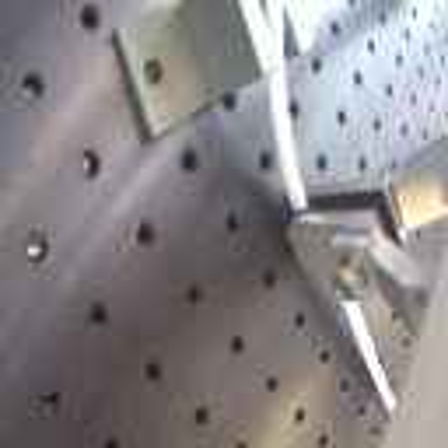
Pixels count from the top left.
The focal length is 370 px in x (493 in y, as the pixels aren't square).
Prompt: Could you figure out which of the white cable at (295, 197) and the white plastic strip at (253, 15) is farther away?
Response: the white cable

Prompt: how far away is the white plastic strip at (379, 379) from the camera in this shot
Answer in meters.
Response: 0.193 m

